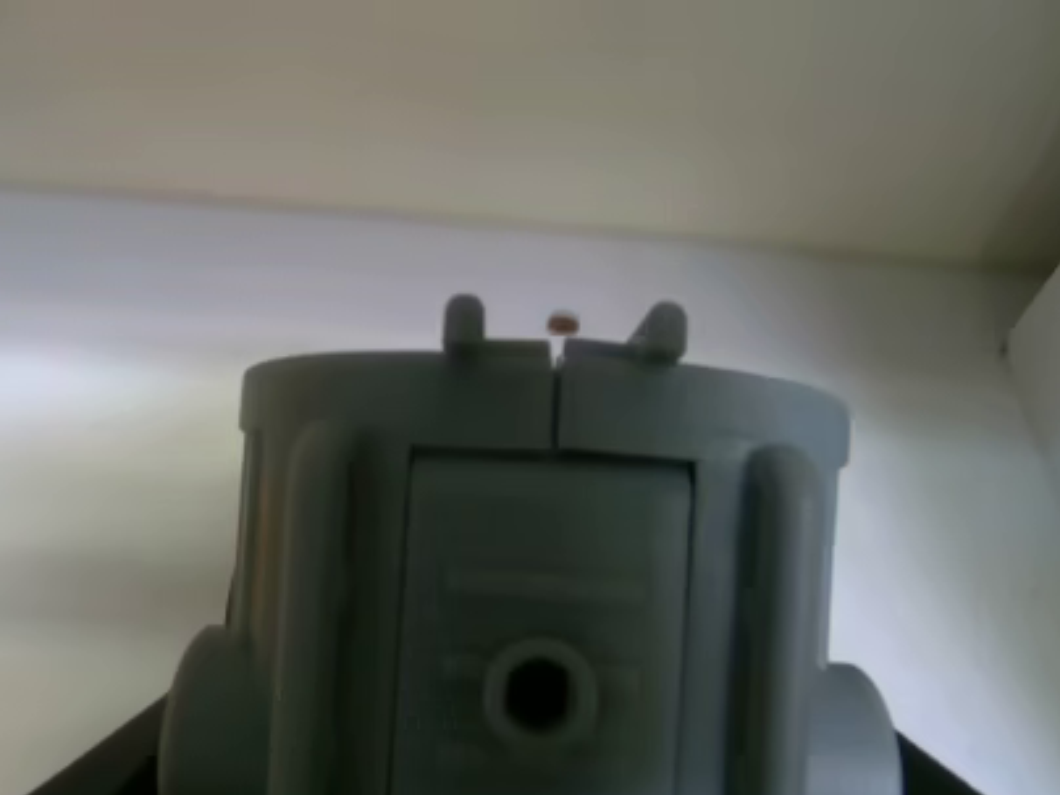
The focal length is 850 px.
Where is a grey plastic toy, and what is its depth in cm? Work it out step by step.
Pixel: (520, 733)
Endpoints: (229, 620), (825, 620)
Apparent span = 825 - 229 = 596 px
Actual span ~ 4.8 cm
Depth = focal length * actual span / apparent span = 850 * 4.8 / 596 = 6.8 cm
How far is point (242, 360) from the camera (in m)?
0.192
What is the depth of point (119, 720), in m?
0.144
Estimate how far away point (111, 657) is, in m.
0.151
